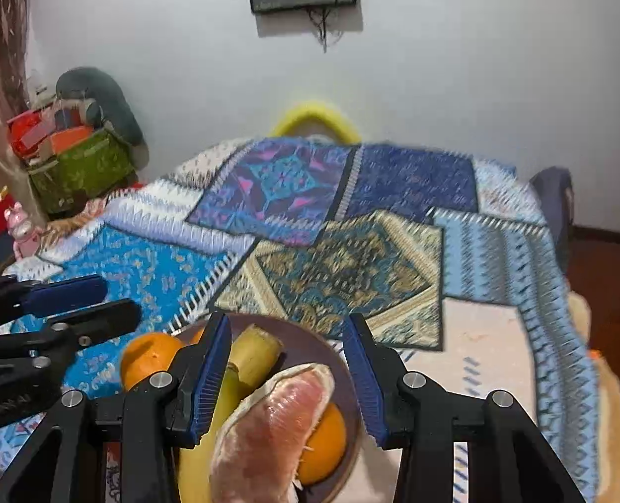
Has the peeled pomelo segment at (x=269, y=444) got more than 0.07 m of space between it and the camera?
Yes

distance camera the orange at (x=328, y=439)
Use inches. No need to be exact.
About 6 in

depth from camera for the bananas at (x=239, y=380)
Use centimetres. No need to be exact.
About 18 cm

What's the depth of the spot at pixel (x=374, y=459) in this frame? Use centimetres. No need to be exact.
About 18 cm

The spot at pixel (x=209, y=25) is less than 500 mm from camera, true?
No

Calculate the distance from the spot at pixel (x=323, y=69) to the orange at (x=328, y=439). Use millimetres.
About 1204 mm

